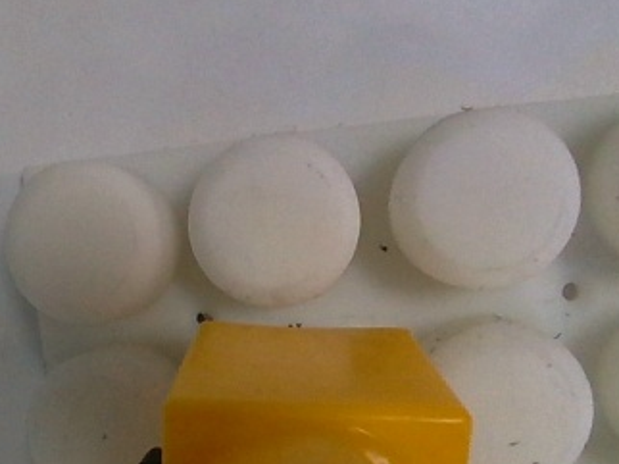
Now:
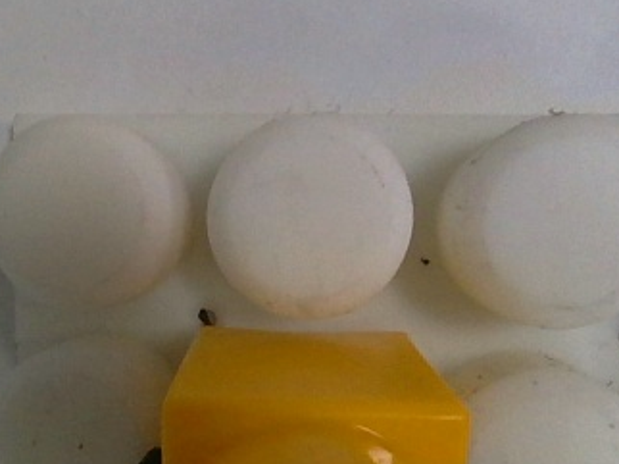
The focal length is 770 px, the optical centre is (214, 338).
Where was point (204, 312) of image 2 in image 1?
[201, 316]
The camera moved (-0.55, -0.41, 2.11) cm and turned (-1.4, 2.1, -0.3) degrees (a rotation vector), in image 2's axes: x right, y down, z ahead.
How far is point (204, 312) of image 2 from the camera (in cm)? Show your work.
In image 1: (201, 316)
Lens distortion: small
Without the rotation = (201, 316) rotated by (1.4, -2.1, 0.3) degrees = (173, 297)
Parallax in x = 173 - 204 = -31 px
Pixels from centre = 173 - 214 = -41 px
Depth = (focal length · move right - pixels from centre · move ahead) / parallax = (770 · (-0.55) - (-41) · 2.11) / (-31) = (-423.5 - (-86.51)) / (-31) = -336.99 / (-31) = 10.9 cm
